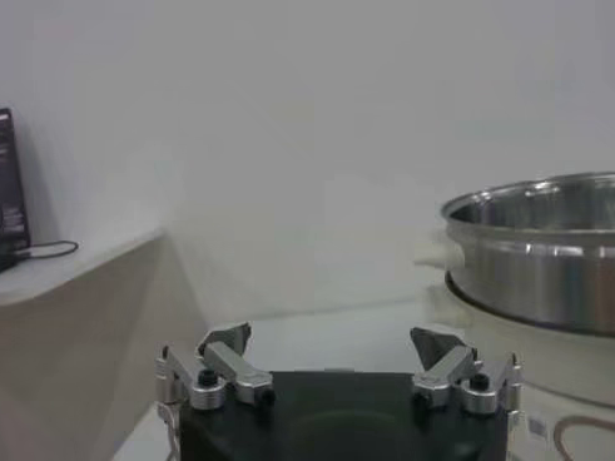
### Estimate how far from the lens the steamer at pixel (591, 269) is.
28cm.

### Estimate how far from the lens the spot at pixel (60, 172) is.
80cm.

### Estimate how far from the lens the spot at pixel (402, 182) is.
71cm.

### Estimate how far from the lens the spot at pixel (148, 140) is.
76cm.

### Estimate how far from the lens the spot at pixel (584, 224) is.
46cm.

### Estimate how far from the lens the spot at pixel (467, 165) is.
69cm.

